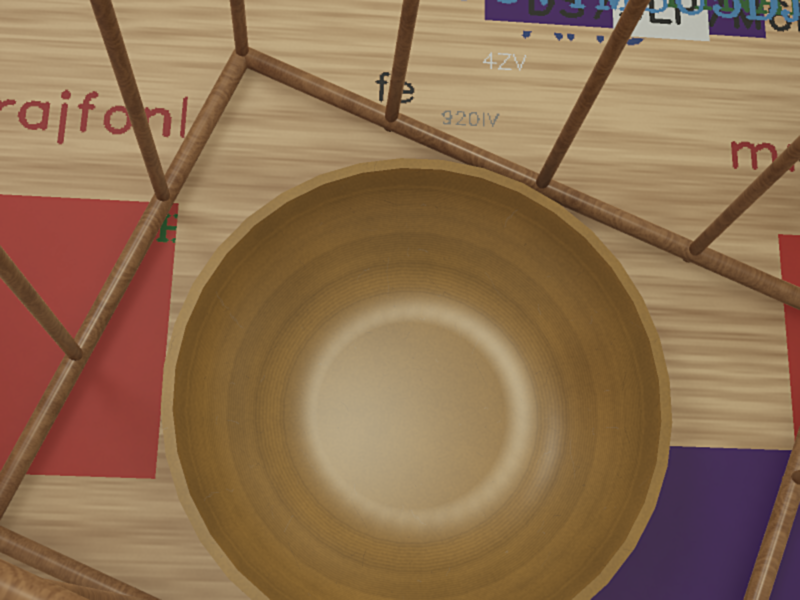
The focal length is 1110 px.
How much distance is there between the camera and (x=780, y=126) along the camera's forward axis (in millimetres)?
360

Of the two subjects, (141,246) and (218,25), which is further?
(218,25)

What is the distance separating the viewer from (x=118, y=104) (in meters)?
0.34

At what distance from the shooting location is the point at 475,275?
1.077ft

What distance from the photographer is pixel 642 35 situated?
36.6 centimetres

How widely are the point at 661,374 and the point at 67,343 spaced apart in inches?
6.30

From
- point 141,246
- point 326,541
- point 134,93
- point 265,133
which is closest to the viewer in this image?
point 134,93

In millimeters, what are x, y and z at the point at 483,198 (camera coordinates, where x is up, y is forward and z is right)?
(29, 318, 24)

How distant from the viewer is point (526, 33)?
1.188 ft

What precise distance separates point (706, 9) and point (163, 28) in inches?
7.04

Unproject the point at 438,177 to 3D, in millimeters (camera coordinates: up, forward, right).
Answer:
(35, 315, 11)

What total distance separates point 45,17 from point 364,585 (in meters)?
0.20

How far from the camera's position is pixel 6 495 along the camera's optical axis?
300mm

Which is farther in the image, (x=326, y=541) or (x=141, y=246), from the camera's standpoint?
(x=141, y=246)

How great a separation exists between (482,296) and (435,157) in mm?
49

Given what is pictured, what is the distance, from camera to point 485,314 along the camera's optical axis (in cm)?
32.9

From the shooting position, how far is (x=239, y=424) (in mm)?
307
